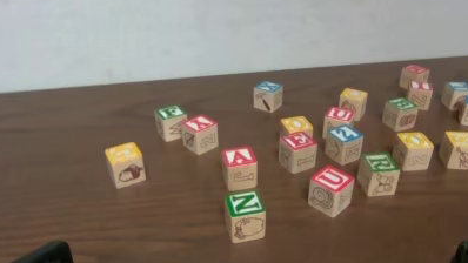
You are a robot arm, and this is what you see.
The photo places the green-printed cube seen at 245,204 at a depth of 314 mm.
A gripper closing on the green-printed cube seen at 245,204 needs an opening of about 31 mm.
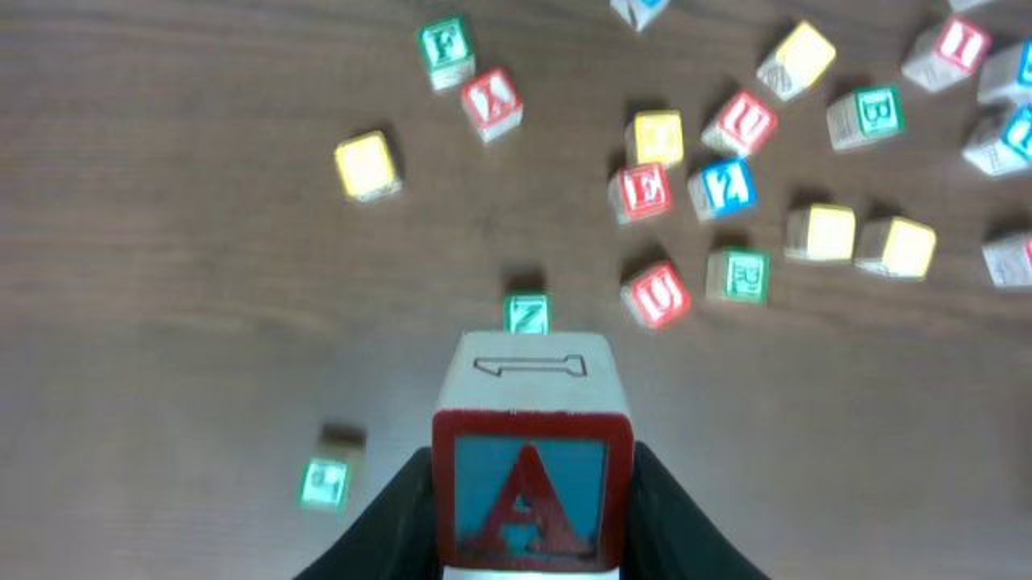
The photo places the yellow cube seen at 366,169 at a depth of 327 mm.
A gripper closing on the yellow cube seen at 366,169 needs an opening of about 33 mm.
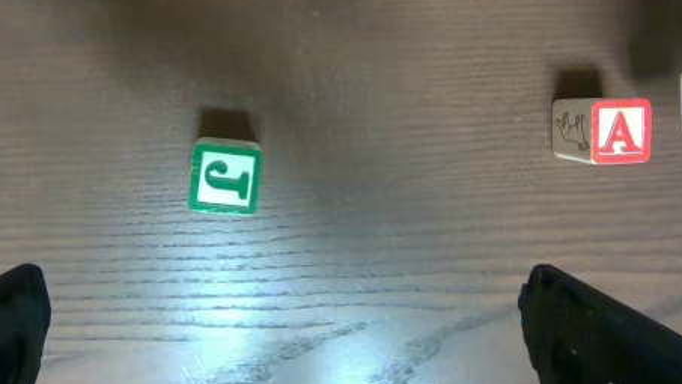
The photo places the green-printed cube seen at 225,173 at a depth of 211 mm.
